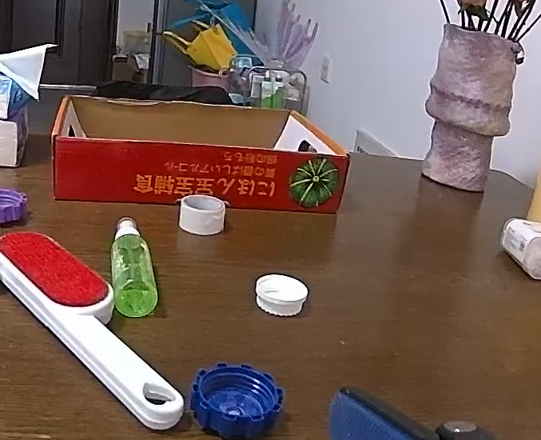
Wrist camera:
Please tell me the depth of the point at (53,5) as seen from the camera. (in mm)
about 4504 millimetres
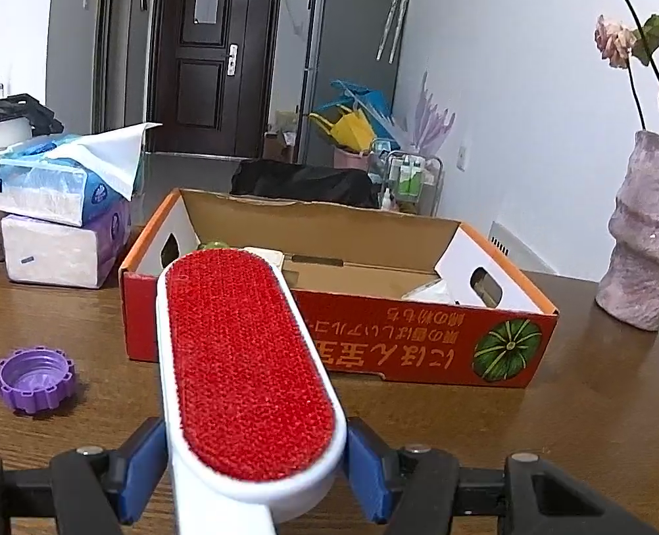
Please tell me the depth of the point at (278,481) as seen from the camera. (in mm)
about 107 millimetres
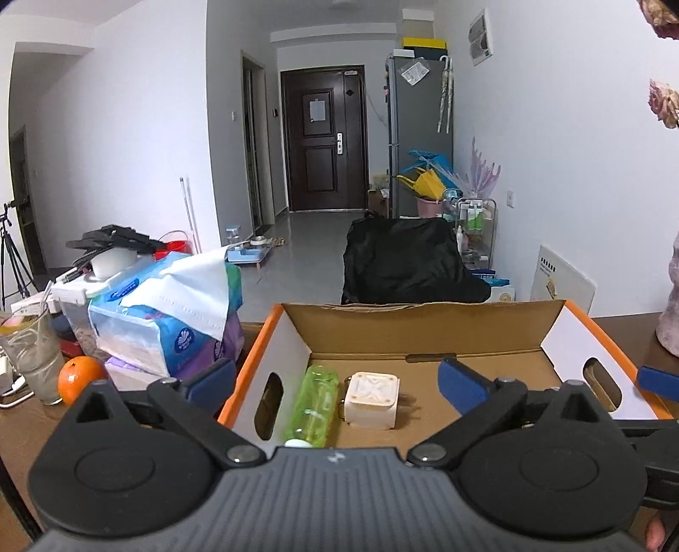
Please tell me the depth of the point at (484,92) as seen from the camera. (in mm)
about 1617 millimetres
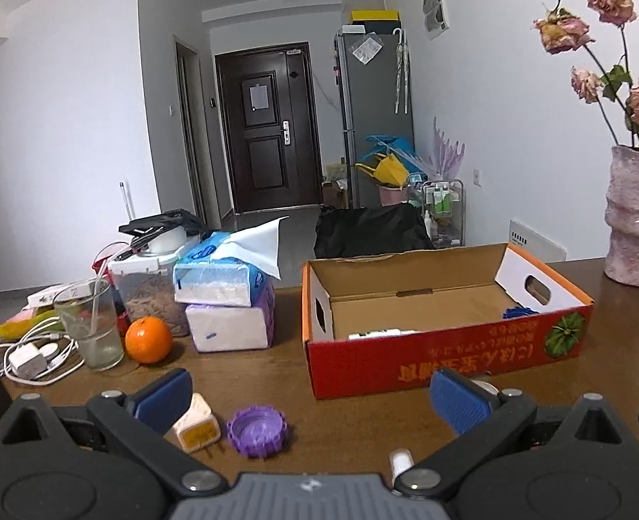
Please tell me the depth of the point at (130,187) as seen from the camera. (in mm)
about 2504 millimetres
